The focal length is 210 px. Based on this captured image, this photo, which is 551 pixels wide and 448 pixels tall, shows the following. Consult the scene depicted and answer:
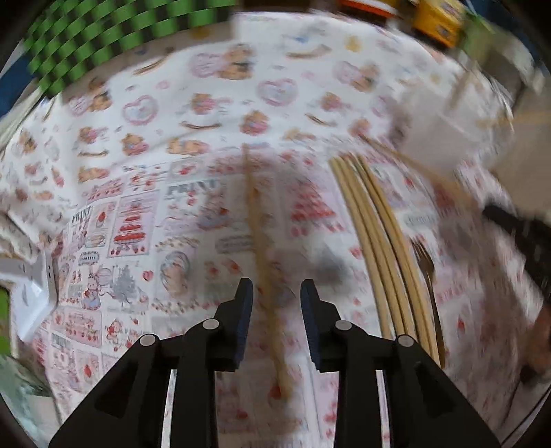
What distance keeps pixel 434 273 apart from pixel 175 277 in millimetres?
224

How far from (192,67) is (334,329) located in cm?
20.4

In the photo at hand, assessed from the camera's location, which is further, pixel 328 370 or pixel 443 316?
pixel 443 316

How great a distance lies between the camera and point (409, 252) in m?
0.159

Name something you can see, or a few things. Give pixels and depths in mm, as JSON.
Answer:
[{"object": "fork", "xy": [427, 272], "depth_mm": 151}, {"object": "tabletop", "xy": [137, 137], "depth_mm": 168}, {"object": "loose chopstick", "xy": [265, 261], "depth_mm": 159}]

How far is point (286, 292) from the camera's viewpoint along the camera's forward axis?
0.148 meters

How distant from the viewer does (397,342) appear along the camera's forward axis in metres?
0.063

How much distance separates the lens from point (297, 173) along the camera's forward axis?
0.665ft

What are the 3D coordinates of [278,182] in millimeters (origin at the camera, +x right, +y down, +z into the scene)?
(3, -45, 196)

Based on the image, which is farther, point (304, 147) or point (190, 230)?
point (304, 147)

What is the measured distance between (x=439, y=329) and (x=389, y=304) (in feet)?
0.202

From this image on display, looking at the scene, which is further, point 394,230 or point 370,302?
point 394,230

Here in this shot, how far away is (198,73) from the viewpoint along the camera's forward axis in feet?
0.442

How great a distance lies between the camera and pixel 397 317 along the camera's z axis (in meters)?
0.134

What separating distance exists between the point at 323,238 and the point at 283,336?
82 mm

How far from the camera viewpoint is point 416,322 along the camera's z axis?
0.428 feet

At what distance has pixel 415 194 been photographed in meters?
0.194

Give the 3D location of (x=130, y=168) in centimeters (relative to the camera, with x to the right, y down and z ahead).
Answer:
(-17.0, -7.2, 19.9)
